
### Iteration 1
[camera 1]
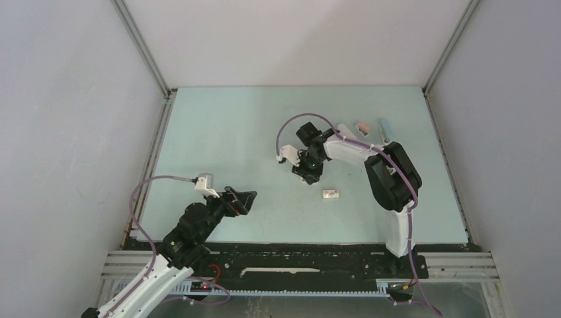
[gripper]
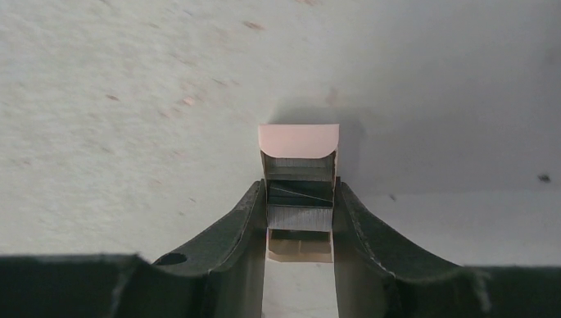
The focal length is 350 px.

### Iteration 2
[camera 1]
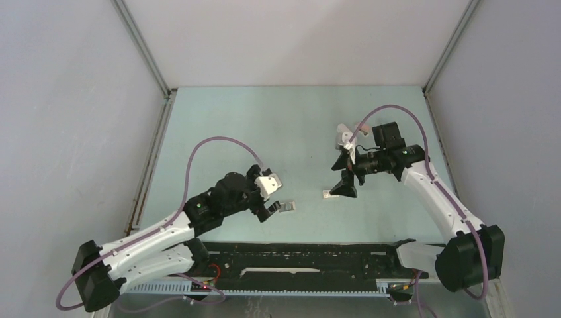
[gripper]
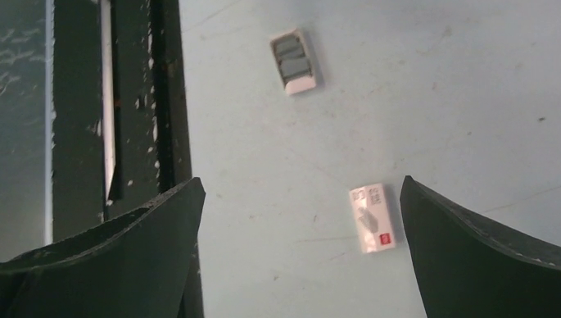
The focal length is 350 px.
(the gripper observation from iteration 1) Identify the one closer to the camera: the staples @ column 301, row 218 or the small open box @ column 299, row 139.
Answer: The small open box.
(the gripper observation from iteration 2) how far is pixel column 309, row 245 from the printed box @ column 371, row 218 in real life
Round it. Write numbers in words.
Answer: Six centimetres.
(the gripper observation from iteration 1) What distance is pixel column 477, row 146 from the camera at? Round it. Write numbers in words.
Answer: Thirteen centimetres.
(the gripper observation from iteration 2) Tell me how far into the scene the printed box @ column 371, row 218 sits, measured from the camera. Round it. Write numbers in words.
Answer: Twenty-nine centimetres.
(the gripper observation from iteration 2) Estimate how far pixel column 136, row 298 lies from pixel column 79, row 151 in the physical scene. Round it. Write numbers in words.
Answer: Thirty-four centimetres.
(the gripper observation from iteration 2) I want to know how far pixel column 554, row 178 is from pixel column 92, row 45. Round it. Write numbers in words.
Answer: Forty-eight centimetres.
